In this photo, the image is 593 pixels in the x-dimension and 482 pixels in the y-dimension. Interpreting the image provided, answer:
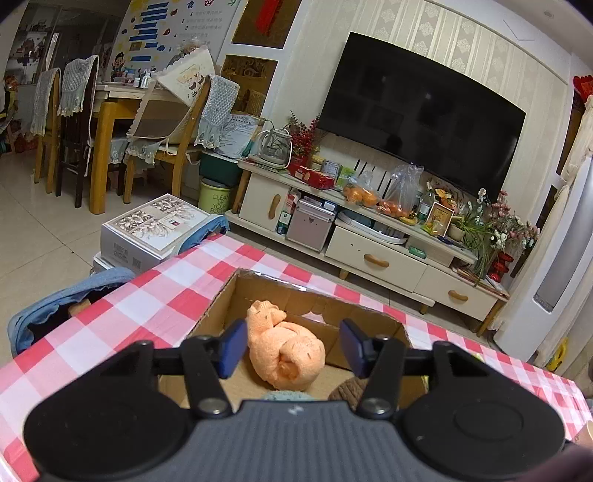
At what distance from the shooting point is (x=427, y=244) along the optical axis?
1.29m

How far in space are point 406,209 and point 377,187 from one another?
0.852ft

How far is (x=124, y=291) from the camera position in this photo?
32.5 cm

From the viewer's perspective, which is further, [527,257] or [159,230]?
[527,257]

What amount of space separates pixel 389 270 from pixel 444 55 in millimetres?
1321

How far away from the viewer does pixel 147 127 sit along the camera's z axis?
1228 mm

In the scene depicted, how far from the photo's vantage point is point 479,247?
1273 millimetres

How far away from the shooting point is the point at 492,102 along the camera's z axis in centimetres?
106.8

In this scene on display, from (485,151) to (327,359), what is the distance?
4.987 feet

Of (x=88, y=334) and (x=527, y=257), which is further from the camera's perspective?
(x=527, y=257)

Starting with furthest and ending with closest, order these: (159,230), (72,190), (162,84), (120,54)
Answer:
(120,54), (72,190), (162,84), (159,230)

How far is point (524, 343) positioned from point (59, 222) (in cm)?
264.0

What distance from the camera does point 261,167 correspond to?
54.19 inches

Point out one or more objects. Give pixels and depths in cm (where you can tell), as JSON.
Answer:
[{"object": "cardboard box", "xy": [219, 308]}, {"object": "orange knitted toy", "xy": [284, 349], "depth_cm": 26.3}, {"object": "checked table", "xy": [156, 293], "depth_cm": 34.8}]

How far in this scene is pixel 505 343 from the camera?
1.20 metres

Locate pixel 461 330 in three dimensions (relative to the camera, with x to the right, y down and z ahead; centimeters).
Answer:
(95.8, 40.4, 135.1)

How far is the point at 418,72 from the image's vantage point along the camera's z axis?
1.14 m

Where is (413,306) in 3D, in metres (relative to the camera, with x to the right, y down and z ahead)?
(0.659, 0.260, 1.426)
